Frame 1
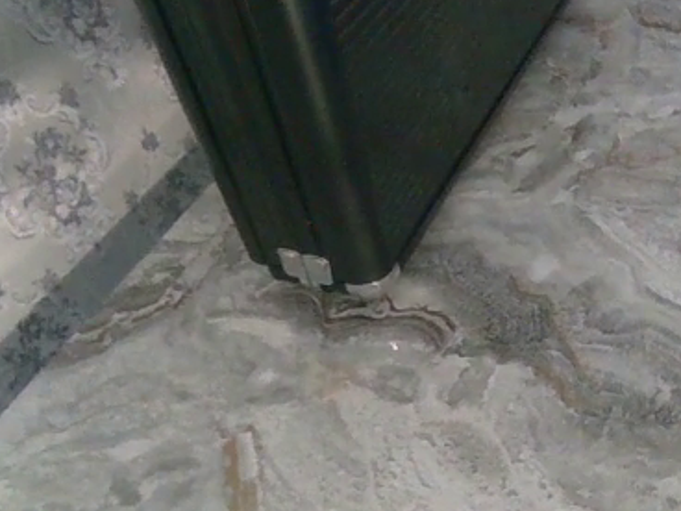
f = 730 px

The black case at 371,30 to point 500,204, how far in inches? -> approx. 4.4 inches
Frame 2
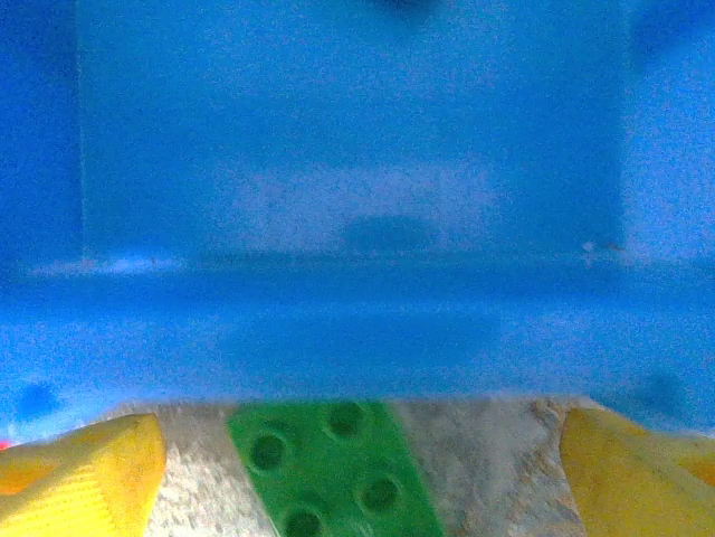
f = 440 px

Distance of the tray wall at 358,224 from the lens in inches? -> approx. 4.0 inches
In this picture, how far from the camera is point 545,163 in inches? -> approx. 3.9 inches
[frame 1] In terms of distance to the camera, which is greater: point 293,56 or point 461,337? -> point 461,337
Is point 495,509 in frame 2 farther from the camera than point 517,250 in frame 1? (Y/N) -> N
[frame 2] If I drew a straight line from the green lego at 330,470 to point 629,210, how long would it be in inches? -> approx. 3.6 inches
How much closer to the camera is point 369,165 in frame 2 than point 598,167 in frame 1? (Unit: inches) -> 8.5 inches
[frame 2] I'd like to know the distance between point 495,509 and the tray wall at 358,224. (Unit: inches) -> approx. 3.0 inches
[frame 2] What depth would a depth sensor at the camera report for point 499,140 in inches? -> approx. 3.9 inches
